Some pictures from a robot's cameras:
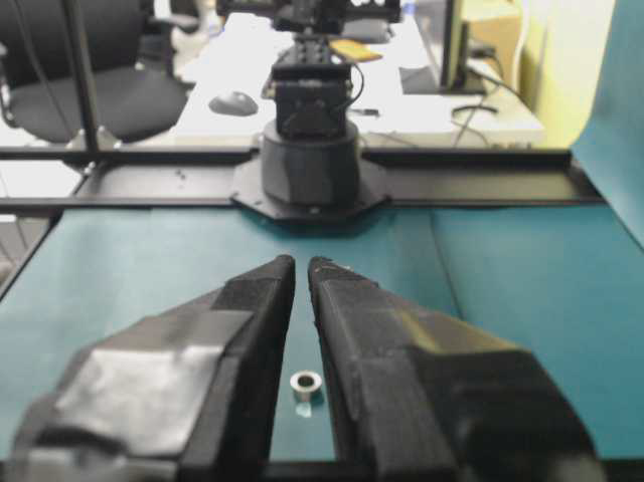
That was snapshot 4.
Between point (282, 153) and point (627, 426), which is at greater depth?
point (282, 153)
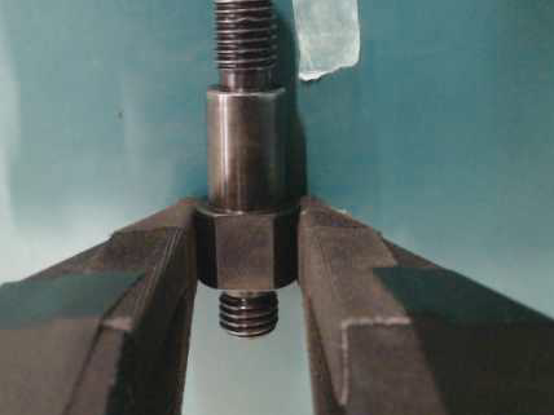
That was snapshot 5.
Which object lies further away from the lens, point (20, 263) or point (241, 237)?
point (20, 263)
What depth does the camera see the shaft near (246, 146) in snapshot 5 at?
14.8 centimetres
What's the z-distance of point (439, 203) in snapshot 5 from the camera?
16.7 centimetres
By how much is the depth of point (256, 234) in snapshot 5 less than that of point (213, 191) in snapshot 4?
64.5 centimetres
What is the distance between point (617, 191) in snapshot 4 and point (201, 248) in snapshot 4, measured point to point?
46.9 centimetres
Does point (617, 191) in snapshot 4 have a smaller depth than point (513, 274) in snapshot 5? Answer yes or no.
no
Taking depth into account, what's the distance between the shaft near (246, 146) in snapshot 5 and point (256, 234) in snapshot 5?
1.6 centimetres
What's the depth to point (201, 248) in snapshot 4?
68.0 centimetres
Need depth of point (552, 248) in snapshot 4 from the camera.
68.7 centimetres
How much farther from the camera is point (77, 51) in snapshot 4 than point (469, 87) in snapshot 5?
61.3 centimetres
